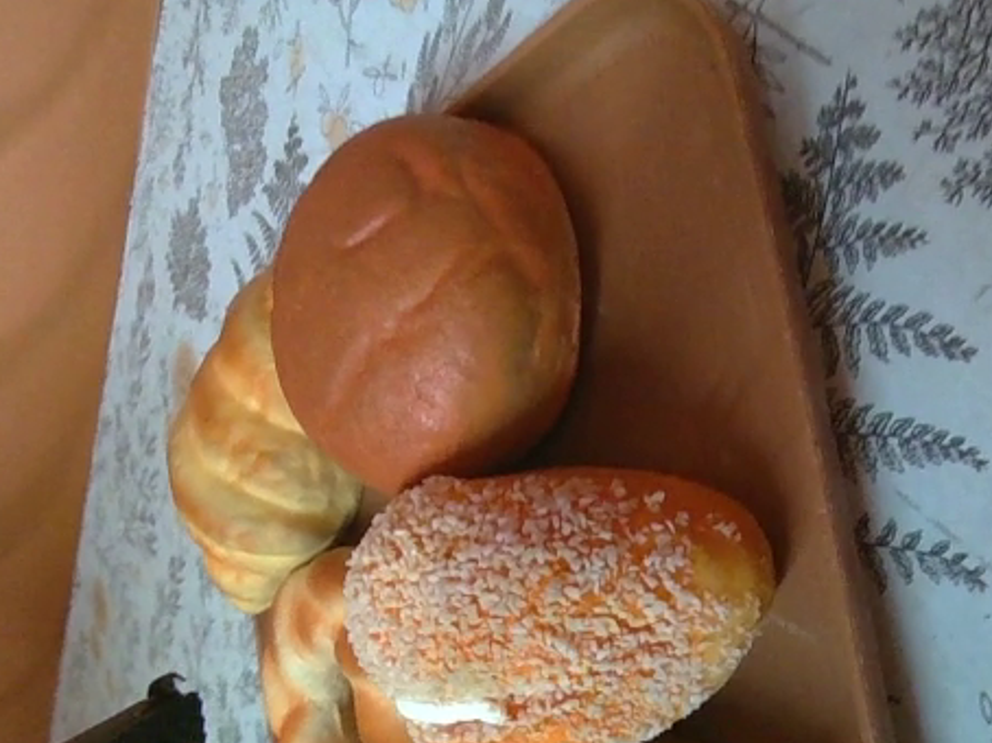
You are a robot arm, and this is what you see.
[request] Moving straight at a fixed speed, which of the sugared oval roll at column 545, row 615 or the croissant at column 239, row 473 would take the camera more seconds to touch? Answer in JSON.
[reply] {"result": "the croissant"}
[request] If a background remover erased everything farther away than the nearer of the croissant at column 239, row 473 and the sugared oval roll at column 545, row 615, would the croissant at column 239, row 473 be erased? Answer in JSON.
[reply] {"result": "yes"}
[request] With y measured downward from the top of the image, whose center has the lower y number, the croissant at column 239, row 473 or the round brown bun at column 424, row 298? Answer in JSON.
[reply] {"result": "the round brown bun"}
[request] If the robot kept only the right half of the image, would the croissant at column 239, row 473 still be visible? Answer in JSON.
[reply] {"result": "no"}
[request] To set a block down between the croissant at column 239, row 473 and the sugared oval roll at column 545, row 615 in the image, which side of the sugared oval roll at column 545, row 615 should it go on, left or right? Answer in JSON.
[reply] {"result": "left"}
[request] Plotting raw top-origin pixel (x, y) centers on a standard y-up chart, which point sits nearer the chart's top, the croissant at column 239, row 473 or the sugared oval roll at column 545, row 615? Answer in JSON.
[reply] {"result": "the sugared oval roll"}
